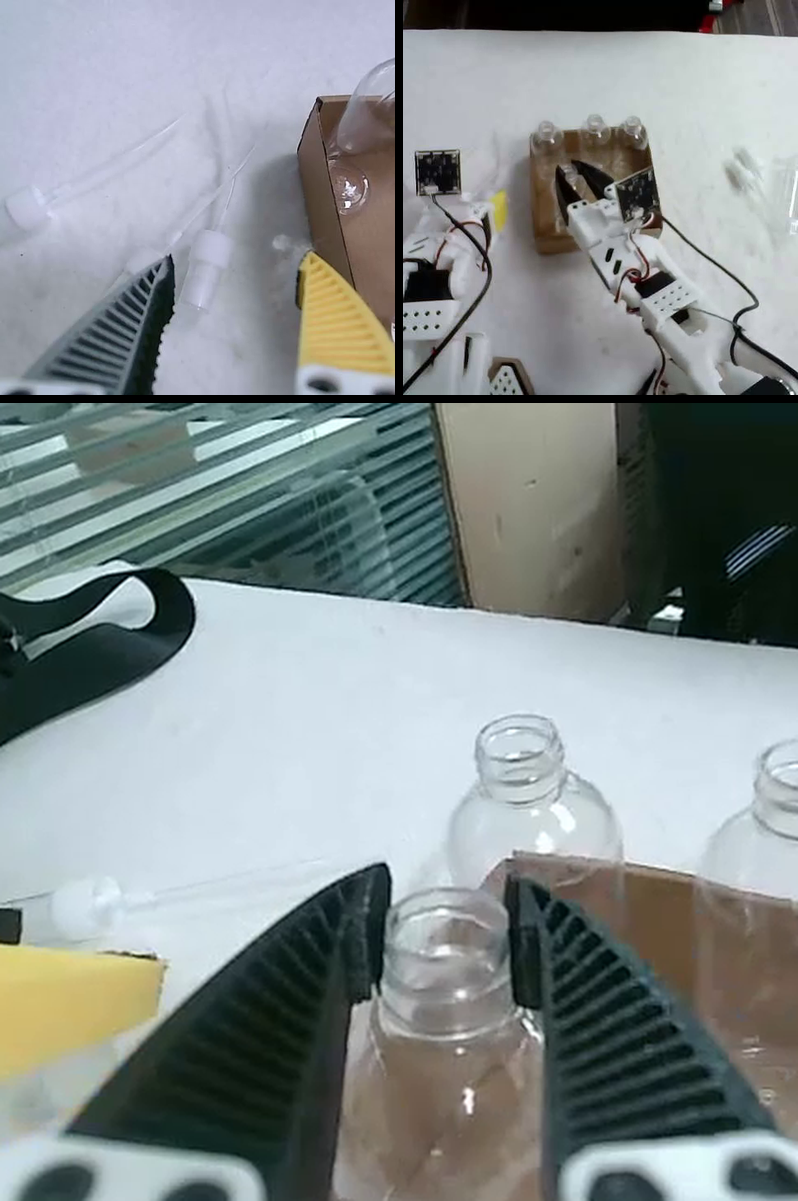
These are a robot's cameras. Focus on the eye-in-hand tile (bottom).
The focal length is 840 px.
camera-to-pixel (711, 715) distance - 0.392 m
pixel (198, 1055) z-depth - 0.097 m
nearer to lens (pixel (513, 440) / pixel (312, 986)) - pixel (312, 986)
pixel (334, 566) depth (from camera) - 1.102 m
